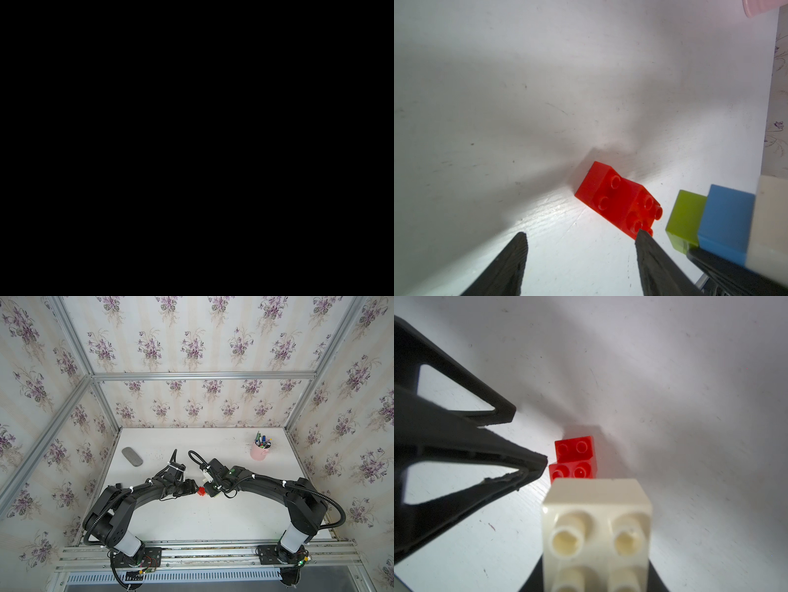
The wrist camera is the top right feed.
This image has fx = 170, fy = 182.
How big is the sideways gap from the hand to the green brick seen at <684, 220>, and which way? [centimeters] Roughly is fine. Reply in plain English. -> The side-to-side move that centers the gripper on the green brick seen at <684, 220> is 7 centimeters right.
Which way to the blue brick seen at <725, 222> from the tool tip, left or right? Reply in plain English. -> The blue brick seen at <725, 222> lies to the gripper's right.
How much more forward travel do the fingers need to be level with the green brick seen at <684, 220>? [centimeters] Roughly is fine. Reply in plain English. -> Along the tool axis, the green brick seen at <684, 220> sits beyond the tool tip by 2 centimeters.
